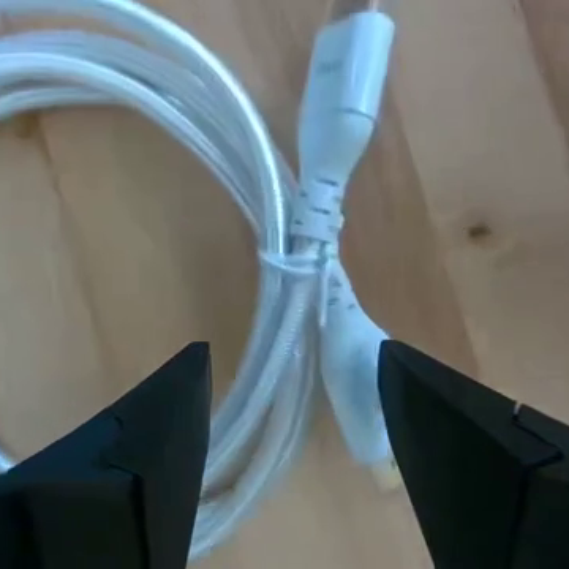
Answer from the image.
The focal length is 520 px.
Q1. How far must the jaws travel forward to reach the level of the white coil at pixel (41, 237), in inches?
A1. Depth-wise, along the approach, the white coil at pixel (41, 237) lies in front of the fingers by 1.6 inches.

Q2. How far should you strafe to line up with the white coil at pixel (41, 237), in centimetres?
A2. In the left-right direction, the white coil at pixel (41, 237) is displaced from the claw by 7.1 centimetres left.

